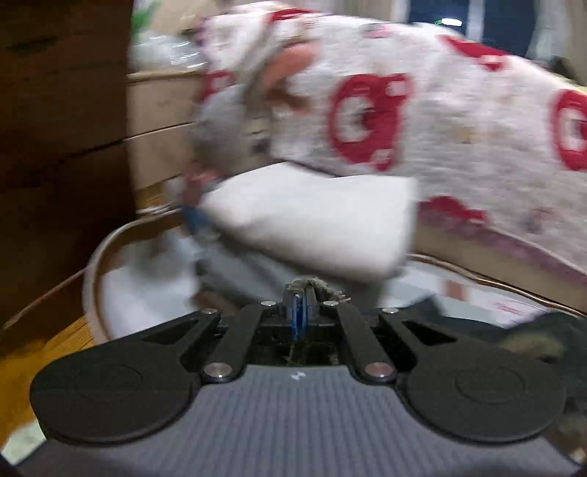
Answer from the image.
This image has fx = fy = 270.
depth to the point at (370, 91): 56.1 cm
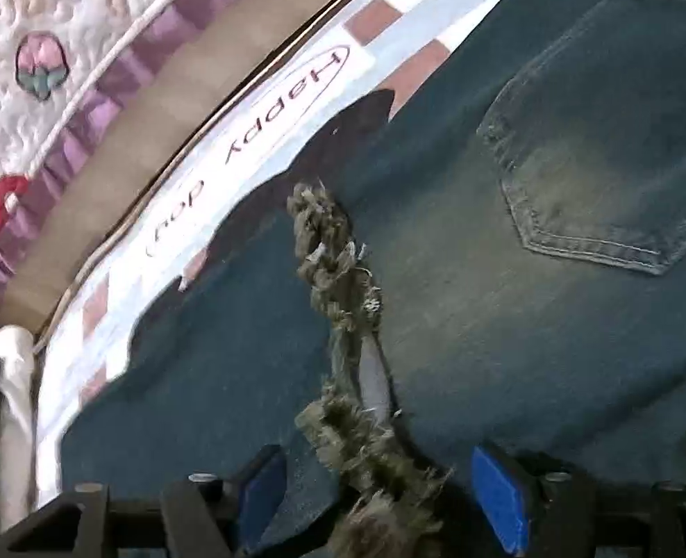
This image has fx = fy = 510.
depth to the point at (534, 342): 17.8 cm
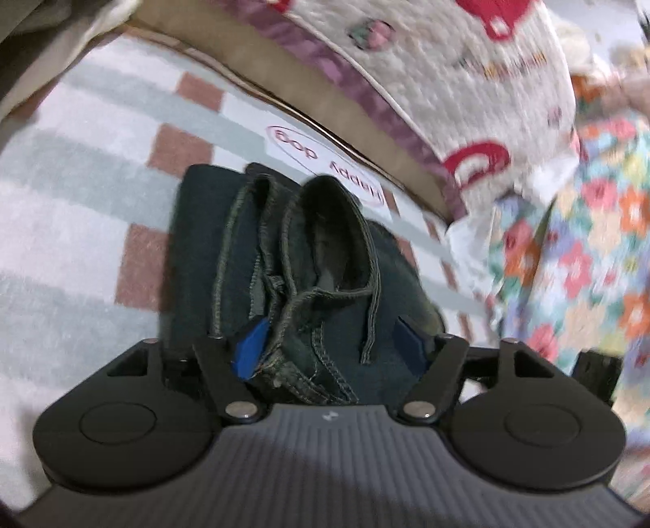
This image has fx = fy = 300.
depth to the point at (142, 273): 19.0 cm
